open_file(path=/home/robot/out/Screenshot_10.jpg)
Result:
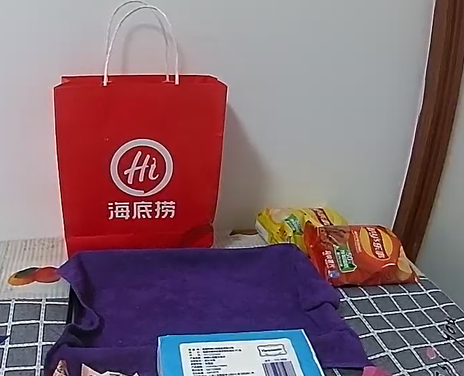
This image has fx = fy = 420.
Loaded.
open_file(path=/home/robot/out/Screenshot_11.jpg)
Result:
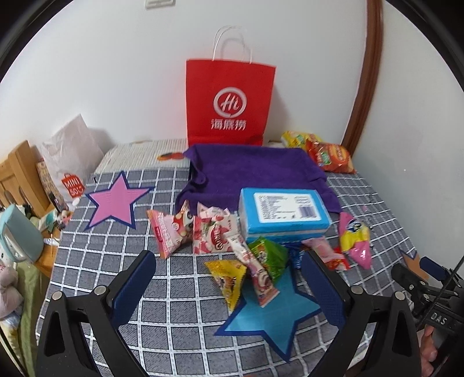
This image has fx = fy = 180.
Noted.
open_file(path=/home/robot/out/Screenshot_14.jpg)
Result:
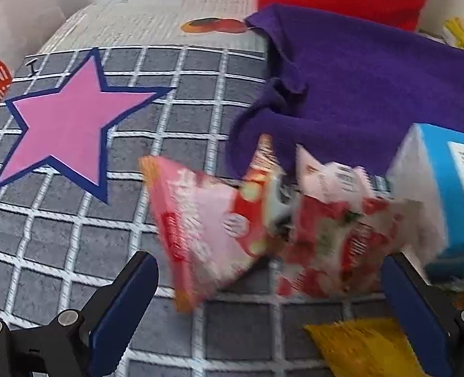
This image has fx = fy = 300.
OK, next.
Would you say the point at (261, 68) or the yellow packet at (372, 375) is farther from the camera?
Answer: the point at (261, 68)
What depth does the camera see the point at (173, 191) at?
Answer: 139mm
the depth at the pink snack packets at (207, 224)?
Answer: 133mm
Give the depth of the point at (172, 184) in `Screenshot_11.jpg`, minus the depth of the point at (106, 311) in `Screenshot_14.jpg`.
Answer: 317mm
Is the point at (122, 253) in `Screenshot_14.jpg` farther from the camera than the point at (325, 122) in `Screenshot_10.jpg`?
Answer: no
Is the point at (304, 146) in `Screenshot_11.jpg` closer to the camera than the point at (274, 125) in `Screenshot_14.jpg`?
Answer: no
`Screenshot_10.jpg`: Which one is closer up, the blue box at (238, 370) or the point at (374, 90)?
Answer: the blue box at (238, 370)
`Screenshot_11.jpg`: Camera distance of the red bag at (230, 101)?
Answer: 408mm
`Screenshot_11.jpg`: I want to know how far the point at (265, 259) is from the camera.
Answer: 242mm
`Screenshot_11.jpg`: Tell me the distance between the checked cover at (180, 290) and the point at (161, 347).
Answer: 93mm
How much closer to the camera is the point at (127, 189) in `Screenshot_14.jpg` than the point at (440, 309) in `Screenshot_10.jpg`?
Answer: 402mm
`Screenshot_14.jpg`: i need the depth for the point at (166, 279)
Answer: 163mm
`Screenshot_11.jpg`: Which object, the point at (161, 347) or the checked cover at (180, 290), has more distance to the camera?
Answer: the checked cover at (180, 290)
